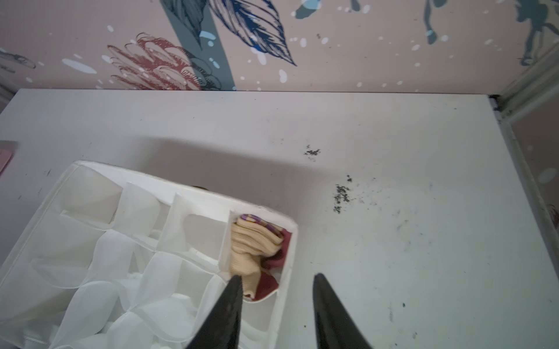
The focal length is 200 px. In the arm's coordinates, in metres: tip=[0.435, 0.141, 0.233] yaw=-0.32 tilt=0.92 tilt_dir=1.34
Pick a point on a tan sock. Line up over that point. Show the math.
Tan sock: pixel (254, 244)
Where the gripper would land: (289, 278)
Offset right in the picture ~ -0.042 m
Offset up in the picture ~ 0.035 m
Picture right, in the arm's axes = (cos(yaw), sin(yaw)) = (cos(-0.32), sin(-0.32)) = (0.949, -0.315)
Picture up, in the arm's axes = (-sin(yaw), cos(yaw)) = (0.315, 0.949)
Move = offset right * picture right + offset up * picture up = -0.042 * (0.949, -0.315) + 0.035 * (0.315, 0.949) = (-0.029, 0.046) m
Goal = tip + move = (0.435, 0.141) + (-0.029, 0.046) = (0.406, 0.187) m
Length of the move = sqrt((-0.029)**2 + 0.046**2) = 0.054 m
Already lined up (within 0.02 m)? 0.054 >= 0.02, so no
